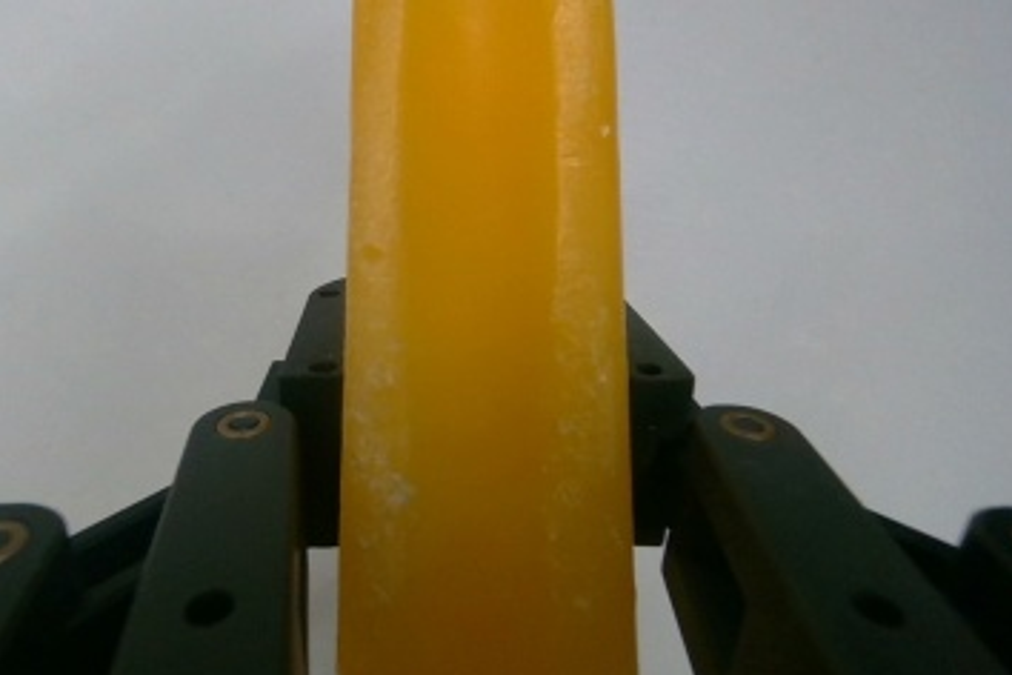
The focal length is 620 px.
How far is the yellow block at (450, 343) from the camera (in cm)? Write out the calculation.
True span: about 3.3 cm
Edges: (347, 343), (621, 343)
Apparent span = 621 - 347 = 274 px
Depth = focal length * true span / apparent span = 620 * 3.3 / 274 = 7.5 cm
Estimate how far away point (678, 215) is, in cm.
20.1
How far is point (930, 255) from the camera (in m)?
0.208
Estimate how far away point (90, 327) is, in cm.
17.2
